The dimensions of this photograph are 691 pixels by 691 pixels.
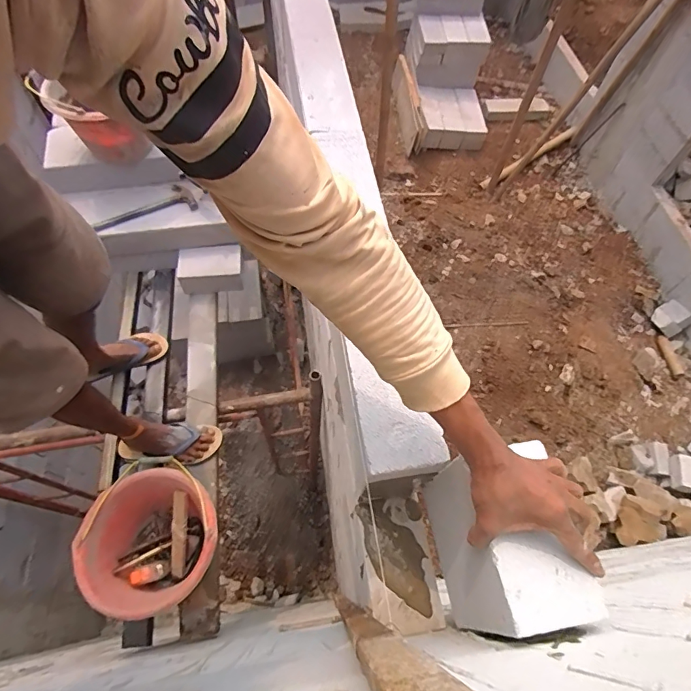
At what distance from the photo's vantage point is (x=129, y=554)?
43.39 inches

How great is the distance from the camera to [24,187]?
25.17 inches

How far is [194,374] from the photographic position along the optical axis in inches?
56.38

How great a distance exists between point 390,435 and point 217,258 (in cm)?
118.5

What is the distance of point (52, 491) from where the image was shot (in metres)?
1.922

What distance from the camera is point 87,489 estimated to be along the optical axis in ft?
7.411

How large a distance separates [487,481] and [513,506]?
33mm

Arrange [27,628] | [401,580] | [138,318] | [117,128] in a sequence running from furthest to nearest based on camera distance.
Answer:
[27,628] > [138,318] > [117,128] > [401,580]

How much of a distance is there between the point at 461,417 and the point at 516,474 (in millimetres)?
87

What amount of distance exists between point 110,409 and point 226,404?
1.404 ft

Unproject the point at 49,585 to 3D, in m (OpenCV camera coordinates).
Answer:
(-1.326, 1.075, 1.987)

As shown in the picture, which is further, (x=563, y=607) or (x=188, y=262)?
(x=188, y=262)

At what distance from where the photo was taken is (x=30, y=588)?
75.47 inches

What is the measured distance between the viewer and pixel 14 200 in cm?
64.3

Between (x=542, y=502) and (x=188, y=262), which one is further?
(x=188, y=262)

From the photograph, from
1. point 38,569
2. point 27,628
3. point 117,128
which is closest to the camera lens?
point 117,128

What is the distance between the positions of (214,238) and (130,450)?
2.429 ft

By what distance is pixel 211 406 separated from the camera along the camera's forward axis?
4.618 feet

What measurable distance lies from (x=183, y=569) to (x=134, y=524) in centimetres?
18.4

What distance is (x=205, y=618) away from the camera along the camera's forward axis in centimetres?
107.2

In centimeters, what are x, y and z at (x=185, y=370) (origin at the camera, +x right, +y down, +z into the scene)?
(-51.4, 8.1, 143.0)

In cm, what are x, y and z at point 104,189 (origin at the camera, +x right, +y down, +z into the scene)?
(-81.0, -52.5, 148.9)

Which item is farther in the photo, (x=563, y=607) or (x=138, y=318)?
(x=138, y=318)
